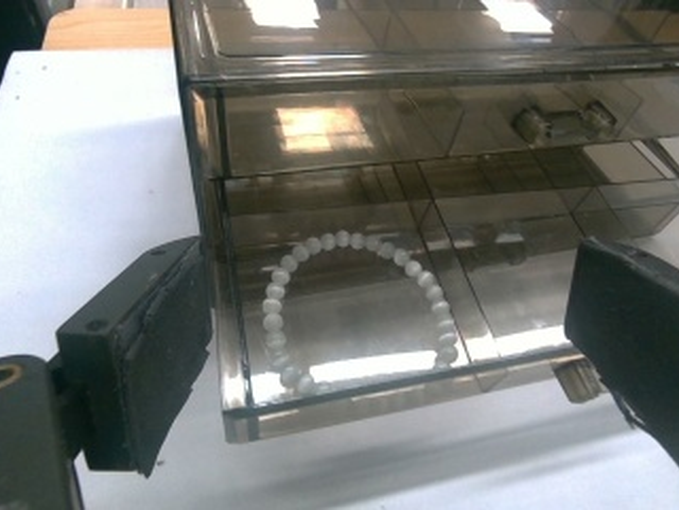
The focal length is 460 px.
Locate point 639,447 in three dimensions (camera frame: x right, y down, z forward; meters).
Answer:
(0.115, 0.074, 0.175)

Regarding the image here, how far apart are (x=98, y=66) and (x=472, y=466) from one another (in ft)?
0.98

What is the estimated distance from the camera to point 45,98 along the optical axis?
0.844 ft

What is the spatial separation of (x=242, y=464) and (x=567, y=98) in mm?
159

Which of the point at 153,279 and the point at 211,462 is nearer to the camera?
the point at 153,279

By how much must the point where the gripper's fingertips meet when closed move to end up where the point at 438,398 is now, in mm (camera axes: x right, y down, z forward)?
(19, 40, 24)

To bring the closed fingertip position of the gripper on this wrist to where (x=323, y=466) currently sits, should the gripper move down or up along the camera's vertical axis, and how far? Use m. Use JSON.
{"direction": "down", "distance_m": 0.070}

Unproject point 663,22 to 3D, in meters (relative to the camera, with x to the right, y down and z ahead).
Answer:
(0.143, -0.103, 0.201)

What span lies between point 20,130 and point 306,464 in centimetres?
22.2

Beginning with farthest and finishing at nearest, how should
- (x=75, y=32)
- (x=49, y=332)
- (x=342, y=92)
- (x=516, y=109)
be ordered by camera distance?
(x=75, y=32) → (x=49, y=332) → (x=516, y=109) → (x=342, y=92)

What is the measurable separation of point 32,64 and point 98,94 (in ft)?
0.17

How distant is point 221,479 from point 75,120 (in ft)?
0.68

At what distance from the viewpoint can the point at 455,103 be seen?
0.442 ft

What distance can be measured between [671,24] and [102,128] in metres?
0.28

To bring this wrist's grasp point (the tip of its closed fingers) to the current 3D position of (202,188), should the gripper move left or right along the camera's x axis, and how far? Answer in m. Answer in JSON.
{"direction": "left", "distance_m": 0.050}

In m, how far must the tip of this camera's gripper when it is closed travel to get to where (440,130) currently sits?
0.05

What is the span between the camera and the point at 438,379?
11.7cm

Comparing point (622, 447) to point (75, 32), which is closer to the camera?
point (622, 447)

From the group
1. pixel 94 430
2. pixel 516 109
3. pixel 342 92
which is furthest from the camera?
pixel 516 109

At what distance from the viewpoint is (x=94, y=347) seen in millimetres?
63

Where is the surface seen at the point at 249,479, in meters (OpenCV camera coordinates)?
(-0.030, 0.073, 0.151)

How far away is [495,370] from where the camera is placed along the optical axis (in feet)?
0.40

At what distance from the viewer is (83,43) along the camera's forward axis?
1.056 feet

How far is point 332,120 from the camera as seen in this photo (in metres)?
0.13

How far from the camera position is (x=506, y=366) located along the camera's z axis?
122 millimetres

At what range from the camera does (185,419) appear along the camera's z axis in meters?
0.16
